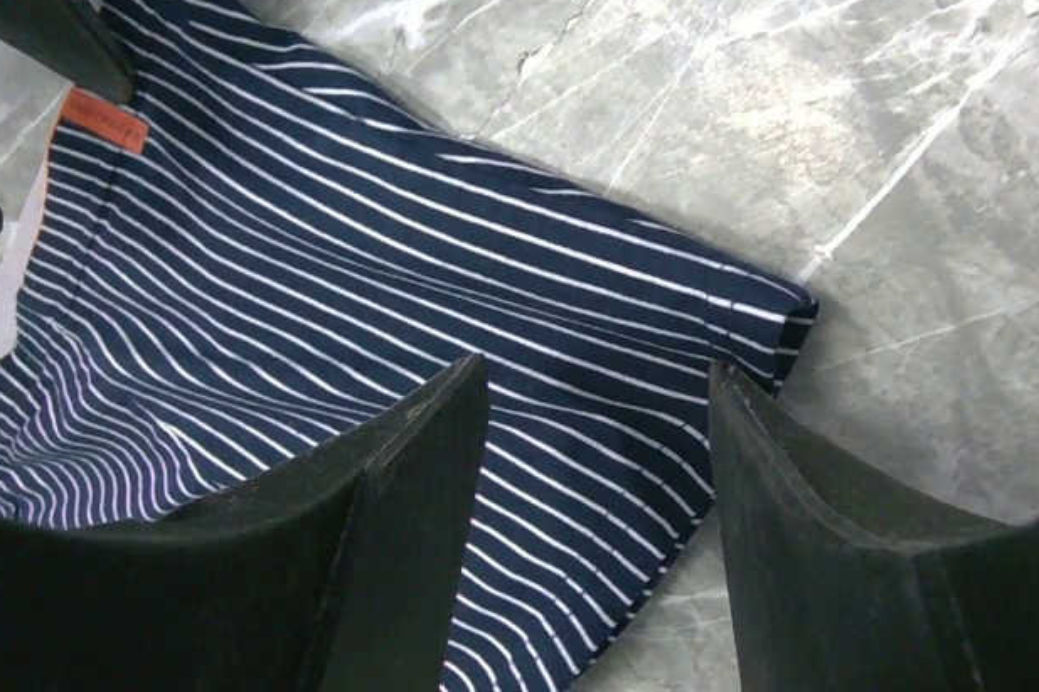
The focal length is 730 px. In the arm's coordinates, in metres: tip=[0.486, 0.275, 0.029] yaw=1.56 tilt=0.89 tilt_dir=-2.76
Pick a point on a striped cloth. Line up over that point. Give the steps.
Striped cloth: at (285, 261)
Spot straight below the gripper: (621, 366)
Error right in the image ≈ -0.102 m
Error up in the image ≈ 0.022 m
Image right, in the arm's axes = (cos(yaw), sin(yaw)) = (cos(1.56), sin(1.56)) = (0.011, 1.000)
Image up, in the arm's axes = (-sin(yaw), cos(yaw)) = (-1.000, 0.011)
Move = error right × image right + error up × image up = -0.102 × (0.011, 1.000) + 0.022 × (-1.000, 0.011) = (-0.023, -0.102) m
New position = tip + move = (0.486, 0.275) + (-0.023, -0.102) = (0.463, 0.173) m
Length of the move = √((-0.023)² + (-0.102)²) = 0.105 m
Lined up before moving (within 0.02 m)? 0.105 ≥ 0.02, so no
